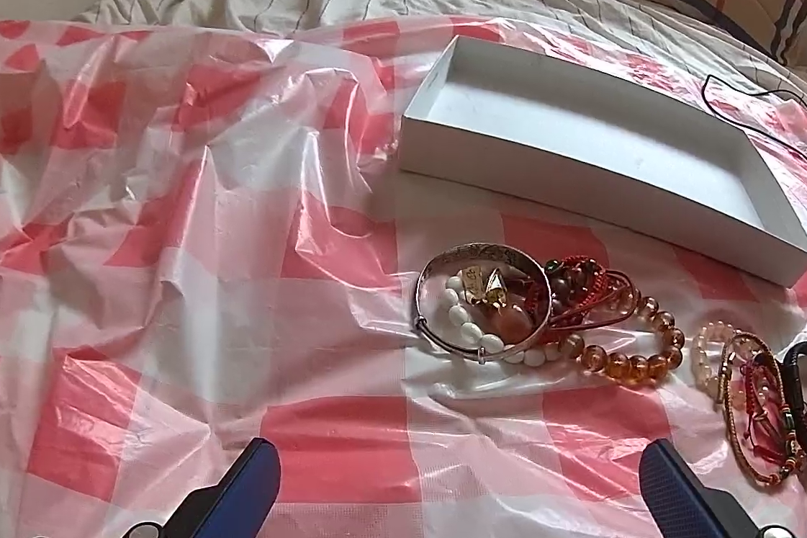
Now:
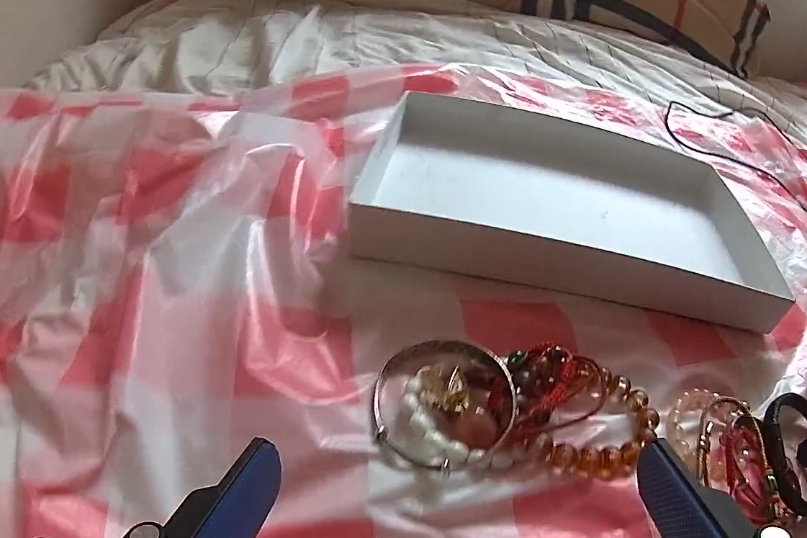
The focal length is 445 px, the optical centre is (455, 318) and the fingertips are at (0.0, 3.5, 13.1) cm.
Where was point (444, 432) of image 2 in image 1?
[480, 325]
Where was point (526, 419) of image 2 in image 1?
[560, 319]
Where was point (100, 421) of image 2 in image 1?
[145, 293]
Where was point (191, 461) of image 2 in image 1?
[232, 337]
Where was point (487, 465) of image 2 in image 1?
[519, 360]
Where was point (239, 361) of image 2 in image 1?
[289, 247]
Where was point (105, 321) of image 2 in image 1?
[155, 213]
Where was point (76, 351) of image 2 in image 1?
[124, 239]
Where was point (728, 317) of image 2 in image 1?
[753, 266]
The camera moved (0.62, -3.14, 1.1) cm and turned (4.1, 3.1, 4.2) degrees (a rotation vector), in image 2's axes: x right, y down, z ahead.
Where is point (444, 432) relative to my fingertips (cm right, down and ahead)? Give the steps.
Same point in image 1: (480, 325)
Lens distortion: small
Without the rotation = (480, 325) rotated by (-4.1, -3.1, -4.2) degrees = (458, 356)
Disparity in y = 356 - 432 = -76 px
Pixels from centre = 356 - 318 = 38 px
Depth = (focal length · move down - pixels from centre · move ahead) / disparity = (445 · (-3.14) - 38 · 1.1) / (-76) = (-1397.3 - 41.8) / (-76) = -1439.1 / (-76) = 18.9 cm
Right of the camera = (x - centre x) · depth / focal length = (444 - 455) · 18.9 / 445 = -0.5 cm
Down from the camera = (y - centre y) · depth / focal length = (432 - 318) · 18.9 / 445 = 4.8 cm
Offset = (right, down, depth) - fingertips = (-0.5, 4.8, 18.9) - (0.0, 3.5, 13.1) = (-0.5, 1.3, 5.8) cm
Between the fingers? no
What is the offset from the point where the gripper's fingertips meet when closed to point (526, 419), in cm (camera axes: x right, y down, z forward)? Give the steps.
Same point in image 1: (560, 319)
Lens distortion: small
Without the rotation = (560, 319) rotated by (-4.1, -3.1, -4.2) degrees = (536, 344)
Disparity in y = 344 - 419 = -75 px
Pixels from centre = 344 - 318 = 26 px
Depth = (focal length · move down - pixels from centre · move ahead) / disparity = (445 · (-3.14) - 26 · 1.1) / (-75) = (-1397.3 - 28.6) / (-75) = -1425.9 / (-75) = 19.0 cm
Right of the camera ≈ 3.2 cm
Down from the camera ≈ 4.5 cm
Offset = (right, down, depth) - fingertips = (3.2, 4.5, 19.0) - (0.0, 3.5, 13.1) = (3.2, 1.0, 5.9) cm
Between the fingers? no
